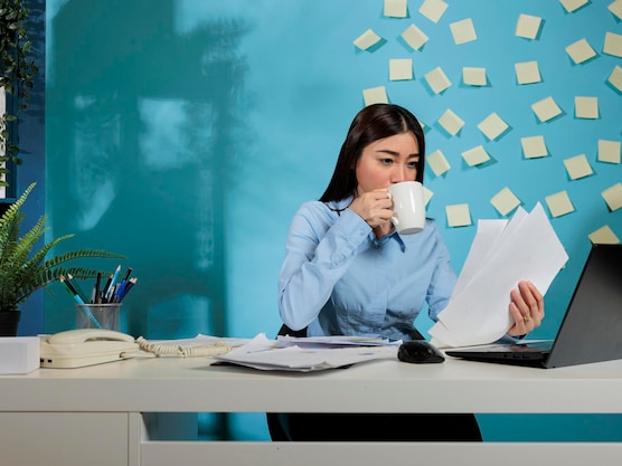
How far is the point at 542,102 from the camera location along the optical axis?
2344 mm

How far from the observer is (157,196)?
2397mm

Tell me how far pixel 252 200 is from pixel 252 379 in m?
1.50

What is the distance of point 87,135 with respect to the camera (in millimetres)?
2408

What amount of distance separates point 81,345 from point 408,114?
1004 millimetres

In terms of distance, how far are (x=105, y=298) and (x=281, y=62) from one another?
0.98m

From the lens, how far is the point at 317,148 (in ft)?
7.78

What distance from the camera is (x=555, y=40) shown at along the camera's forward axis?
2.35 m

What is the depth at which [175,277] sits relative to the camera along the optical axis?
94.2 inches

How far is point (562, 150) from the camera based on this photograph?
234 centimetres

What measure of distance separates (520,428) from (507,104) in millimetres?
1006

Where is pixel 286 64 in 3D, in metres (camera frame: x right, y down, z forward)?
(-0.08, -0.53, 2.38)

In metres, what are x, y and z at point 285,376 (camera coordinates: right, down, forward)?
(-0.03, 0.18, 0.93)

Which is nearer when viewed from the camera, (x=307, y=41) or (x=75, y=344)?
(x=75, y=344)

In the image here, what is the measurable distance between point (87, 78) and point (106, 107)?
0.37 feet

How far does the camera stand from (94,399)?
92cm

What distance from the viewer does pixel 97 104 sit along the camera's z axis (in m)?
2.41

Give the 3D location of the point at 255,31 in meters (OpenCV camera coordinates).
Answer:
(-0.17, -0.64, 2.39)

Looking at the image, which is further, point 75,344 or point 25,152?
point 25,152

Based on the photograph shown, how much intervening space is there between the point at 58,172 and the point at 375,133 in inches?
46.0
